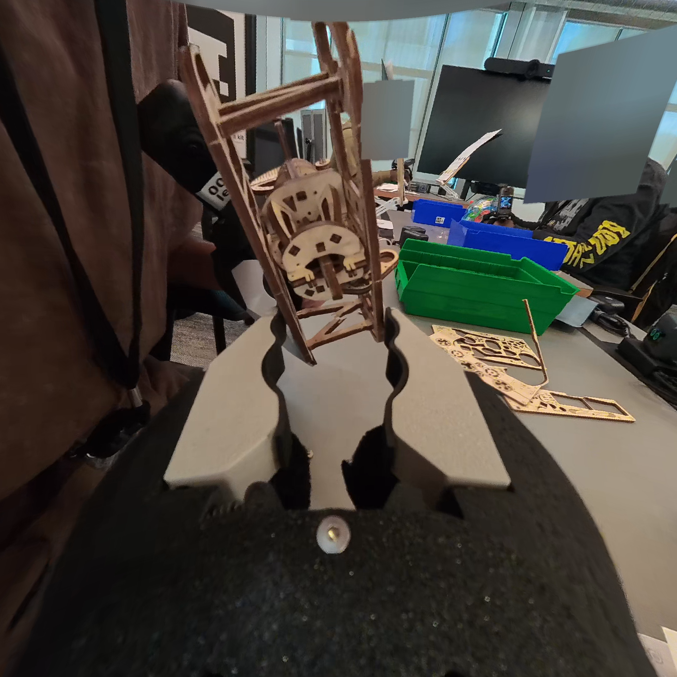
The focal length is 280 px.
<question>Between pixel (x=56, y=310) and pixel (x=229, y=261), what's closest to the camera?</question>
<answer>Pixel (x=56, y=310)</answer>
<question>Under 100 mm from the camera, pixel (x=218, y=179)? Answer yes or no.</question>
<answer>No</answer>
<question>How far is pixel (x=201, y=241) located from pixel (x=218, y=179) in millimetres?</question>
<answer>About 189 mm</answer>
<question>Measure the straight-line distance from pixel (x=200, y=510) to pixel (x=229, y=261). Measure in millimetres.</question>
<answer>About 200 mm</answer>
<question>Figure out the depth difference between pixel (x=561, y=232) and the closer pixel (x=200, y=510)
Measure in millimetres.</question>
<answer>About 1018 mm</answer>
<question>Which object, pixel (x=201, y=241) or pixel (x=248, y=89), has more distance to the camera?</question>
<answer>Pixel (x=248, y=89)</answer>
